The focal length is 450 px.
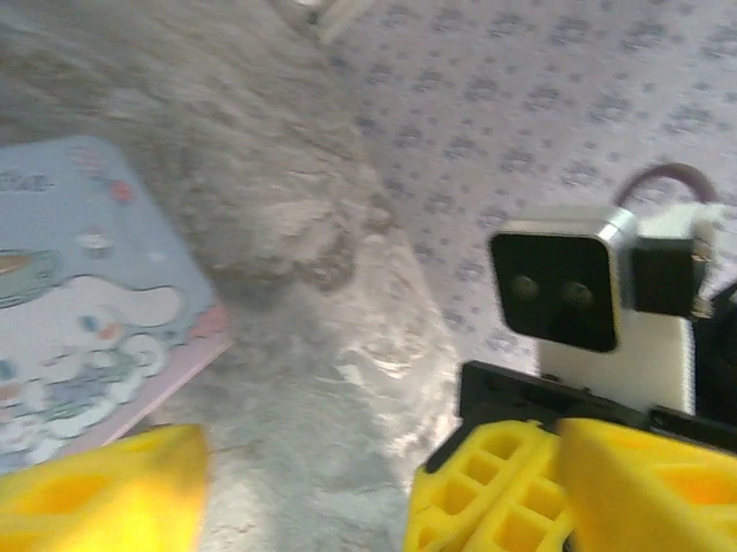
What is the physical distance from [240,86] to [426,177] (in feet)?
0.950

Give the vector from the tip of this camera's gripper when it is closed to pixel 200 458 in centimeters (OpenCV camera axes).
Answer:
(-3.6, 0.3, 0.1)

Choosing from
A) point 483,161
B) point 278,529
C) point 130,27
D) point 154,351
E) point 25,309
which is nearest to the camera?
point 25,309

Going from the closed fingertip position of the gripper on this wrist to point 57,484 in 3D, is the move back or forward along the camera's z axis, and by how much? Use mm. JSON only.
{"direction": "back", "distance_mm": 22}

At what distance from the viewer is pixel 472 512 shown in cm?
8.8

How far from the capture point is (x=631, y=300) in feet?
0.421

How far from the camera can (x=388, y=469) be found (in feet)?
1.371

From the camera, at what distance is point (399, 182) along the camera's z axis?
67.5cm

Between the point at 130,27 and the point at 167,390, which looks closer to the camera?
the point at 167,390

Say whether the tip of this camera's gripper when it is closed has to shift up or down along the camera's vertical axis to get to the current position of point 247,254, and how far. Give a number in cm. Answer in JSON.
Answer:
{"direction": "up", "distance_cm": 5.3}

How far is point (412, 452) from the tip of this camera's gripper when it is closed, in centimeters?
39.4

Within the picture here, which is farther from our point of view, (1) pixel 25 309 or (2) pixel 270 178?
(2) pixel 270 178

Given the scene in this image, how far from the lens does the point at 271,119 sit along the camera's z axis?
494 millimetres

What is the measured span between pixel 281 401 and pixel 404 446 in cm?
15.8

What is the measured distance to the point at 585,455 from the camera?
8.3cm

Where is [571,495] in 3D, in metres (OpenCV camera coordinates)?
(0.041, 0.044, 0.089)

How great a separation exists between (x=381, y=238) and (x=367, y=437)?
0.833ft

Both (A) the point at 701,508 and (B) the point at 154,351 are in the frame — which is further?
(B) the point at 154,351

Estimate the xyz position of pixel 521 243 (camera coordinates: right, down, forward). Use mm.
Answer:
(46, -10, 134)

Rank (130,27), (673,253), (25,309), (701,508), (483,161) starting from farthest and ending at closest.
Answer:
1. (483,161)
2. (130,27)
3. (25,309)
4. (673,253)
5. (701,508)

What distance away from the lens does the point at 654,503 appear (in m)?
0.063

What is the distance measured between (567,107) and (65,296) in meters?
0.568

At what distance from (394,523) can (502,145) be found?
0.466 metres

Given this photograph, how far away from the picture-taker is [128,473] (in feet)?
0.229

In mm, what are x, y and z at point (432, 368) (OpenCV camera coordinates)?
(81, 113, 553)

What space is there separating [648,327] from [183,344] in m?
0.196

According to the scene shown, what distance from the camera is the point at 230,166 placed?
41.5cm
